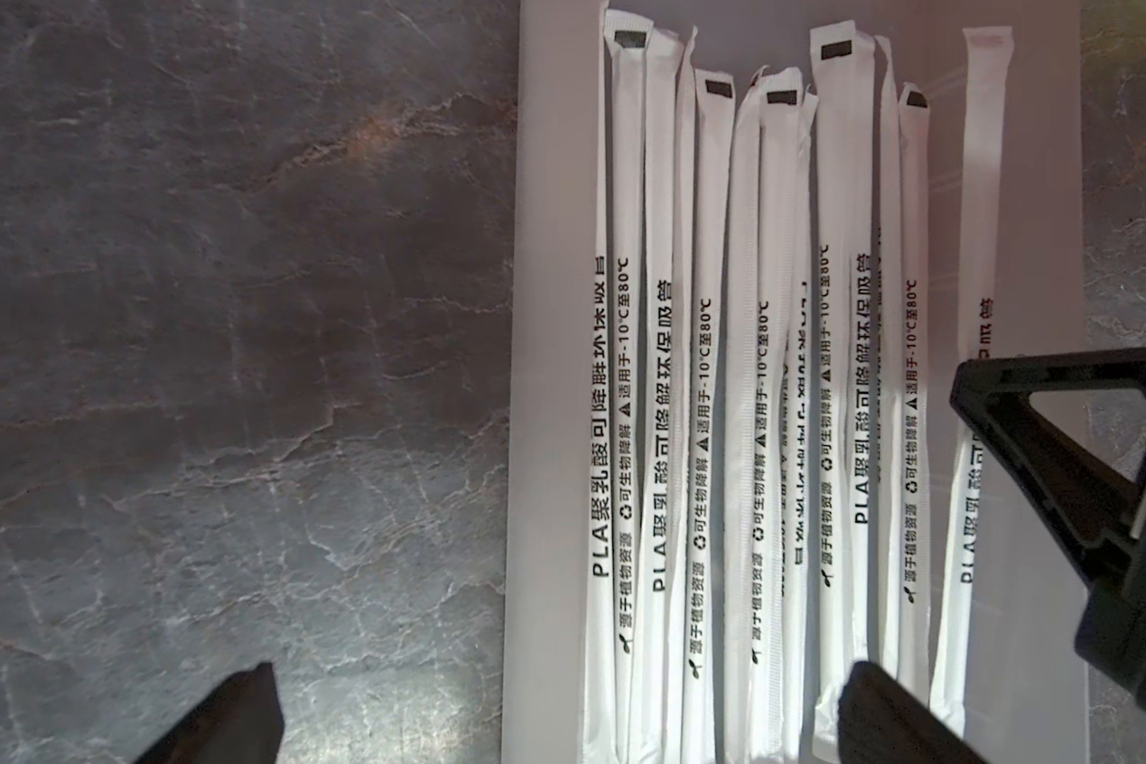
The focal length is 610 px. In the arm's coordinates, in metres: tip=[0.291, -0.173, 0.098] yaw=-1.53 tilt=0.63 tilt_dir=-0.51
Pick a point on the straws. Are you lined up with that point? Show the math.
Straws: pixel (754, 377)
Where the gripper would land if lowered straight down: (446, 553)
Gap right in the image ≈ 0.099 m
Gap up in the image ≈ 0.047 m
Image right, in the arm's axes = (cos(yaw), sin(yaw)) = (cos(-1.53), sin(-1.53)) = (0.041, -0.999)
Image up, in the arm's axes = (-sin(yaw), cos(yaw)) = (0.999, 0.041)
Move = gap right × image right + gap up × image up = 0.099 × (0.041, -0.999) + 0.047 × (0.999, 0.041) = (0.051, -0.097) m
Target = tip + move = (0.291, -0.173) + (0.051, -0.097) = (0.342, -0.270) m
Distance to move = √(0.051² + (-0.097)²) = 0.110 m
Lined up (within 0.02 m)? 0.110 ≥ 0.02, so no
